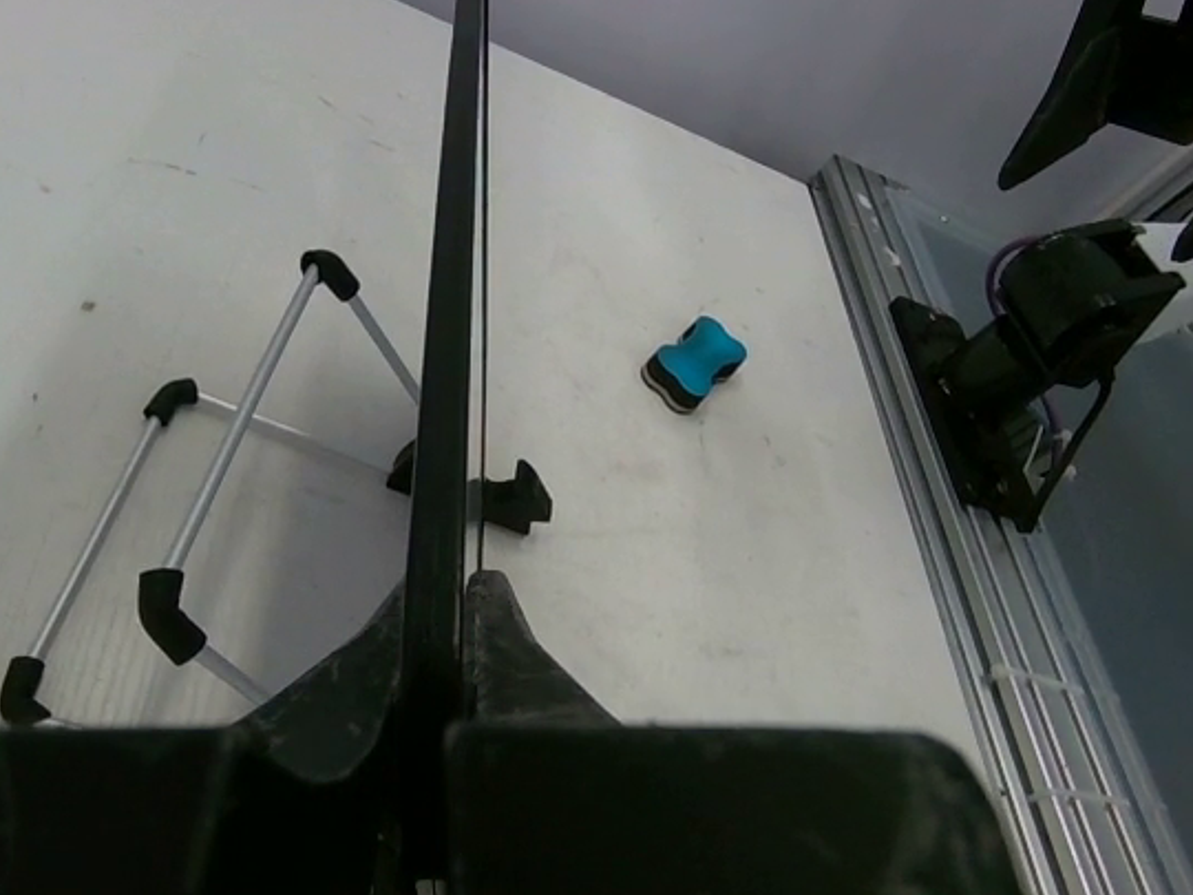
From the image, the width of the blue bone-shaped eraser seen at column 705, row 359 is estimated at 34 mm.
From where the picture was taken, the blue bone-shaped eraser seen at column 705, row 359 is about 514 mm away.
